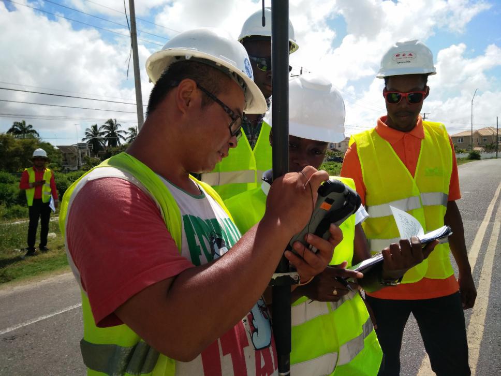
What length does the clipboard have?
33 cm
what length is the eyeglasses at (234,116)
17 cm
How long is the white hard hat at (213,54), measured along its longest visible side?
27 cm
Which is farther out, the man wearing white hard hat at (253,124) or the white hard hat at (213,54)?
the man wearing white hard hat
